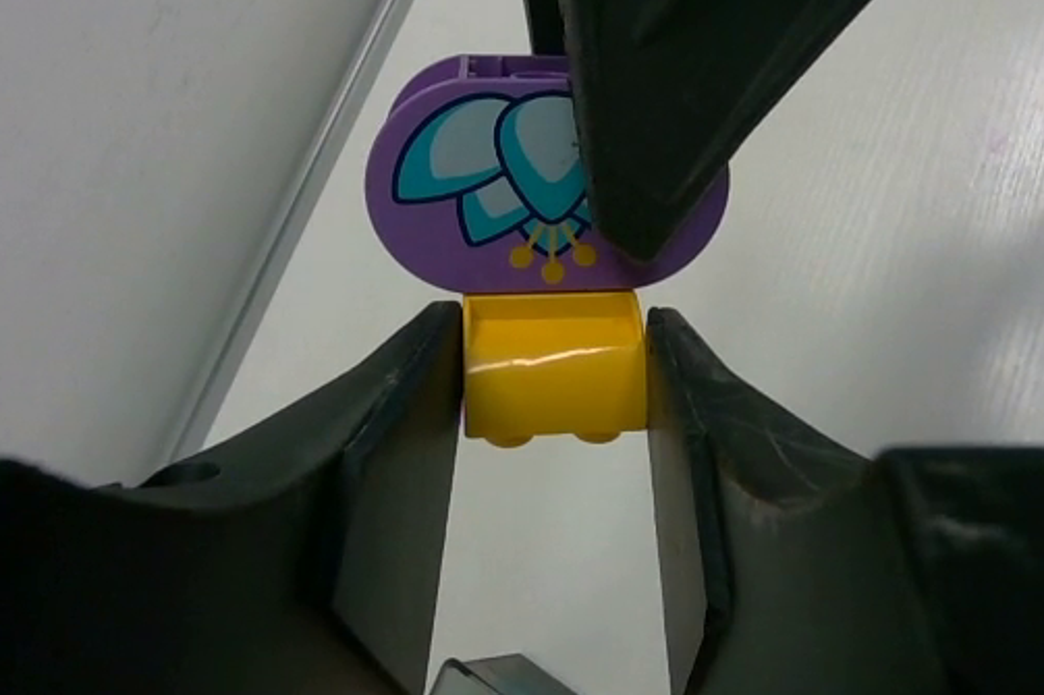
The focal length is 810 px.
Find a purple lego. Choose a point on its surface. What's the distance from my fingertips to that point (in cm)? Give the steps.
Where the fingertips would meet: pixel (552, 326), depth ≈ 14.9 cm
Purple lego: pixel (476, 175), depth ≈ 13.7 cm
Forward = object depth − fingertip depth = 13.7 − 14.9 = -1.2 cm
Right of the fingertips ≈ -1.2 cm
Down from the fingertips ≈ -2.7 cm
Distance = √(forward² + right² + down²) = √((-1.2)² + (-1.2)² + (-2.7)²) = 3.2 cm
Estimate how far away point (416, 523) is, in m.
0.107
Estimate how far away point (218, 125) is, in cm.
59.4
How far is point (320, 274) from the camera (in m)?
0.582
